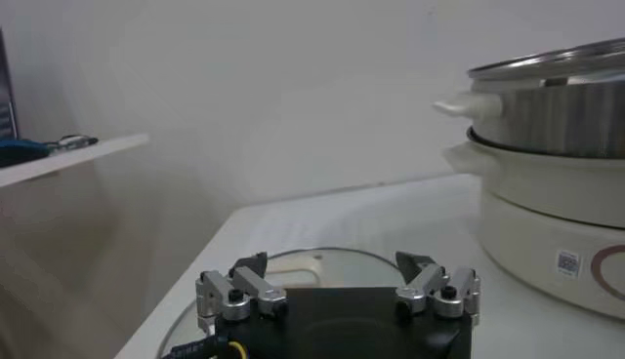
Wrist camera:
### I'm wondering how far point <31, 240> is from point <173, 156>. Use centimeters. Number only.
47

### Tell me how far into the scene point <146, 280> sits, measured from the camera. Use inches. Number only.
33

